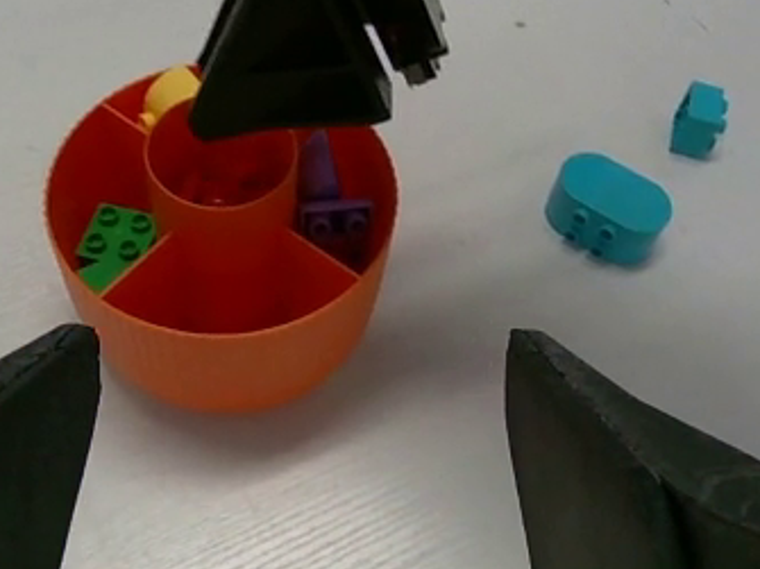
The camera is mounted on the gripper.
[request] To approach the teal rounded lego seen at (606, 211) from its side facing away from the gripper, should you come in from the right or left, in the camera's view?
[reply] right
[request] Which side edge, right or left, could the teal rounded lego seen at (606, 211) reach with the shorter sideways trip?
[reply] right
